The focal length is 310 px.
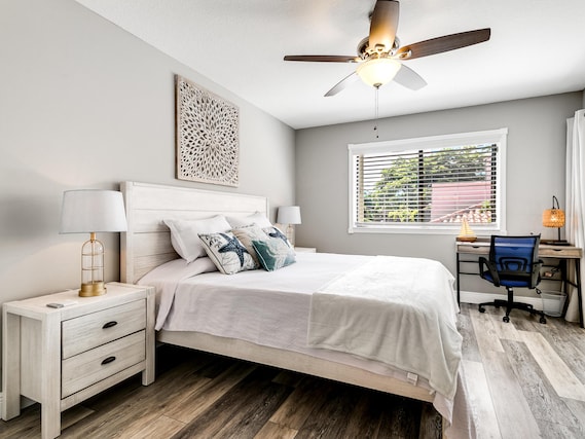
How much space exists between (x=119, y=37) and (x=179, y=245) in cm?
164

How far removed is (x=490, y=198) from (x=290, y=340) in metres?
3.49

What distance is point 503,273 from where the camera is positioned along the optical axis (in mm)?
3363

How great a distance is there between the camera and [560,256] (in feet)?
10.6

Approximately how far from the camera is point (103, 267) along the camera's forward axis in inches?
88.4

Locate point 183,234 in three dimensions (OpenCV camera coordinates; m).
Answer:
(-0.88, 0.12, 2.53)

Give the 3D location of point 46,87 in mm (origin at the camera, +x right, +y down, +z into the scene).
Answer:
(-1519, -814, 1956)

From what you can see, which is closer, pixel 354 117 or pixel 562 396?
pixel 562 396

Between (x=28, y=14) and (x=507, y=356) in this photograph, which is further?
(x=507, y=356)

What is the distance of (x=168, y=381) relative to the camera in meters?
2.11

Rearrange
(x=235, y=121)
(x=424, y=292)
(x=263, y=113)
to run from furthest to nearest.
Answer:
(x=263, y=113) > (x=235, y=121) > (x=424, y=292)

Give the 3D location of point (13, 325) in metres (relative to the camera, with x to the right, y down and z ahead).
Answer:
(-1.52, 0.58, 1.73)

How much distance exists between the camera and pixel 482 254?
12.4 feet

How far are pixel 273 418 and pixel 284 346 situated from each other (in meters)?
0.37

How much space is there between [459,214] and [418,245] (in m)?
0.65

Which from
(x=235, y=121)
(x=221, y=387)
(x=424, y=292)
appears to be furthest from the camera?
(x=235, y=121)

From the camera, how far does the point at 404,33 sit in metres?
2.38

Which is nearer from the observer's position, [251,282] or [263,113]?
[251,282]

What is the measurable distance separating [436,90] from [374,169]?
138cm

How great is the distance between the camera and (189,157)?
299 centimetres

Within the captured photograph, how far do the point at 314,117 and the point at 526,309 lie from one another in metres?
3.52

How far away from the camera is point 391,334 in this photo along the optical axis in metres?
1.53

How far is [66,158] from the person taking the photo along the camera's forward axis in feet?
6.75
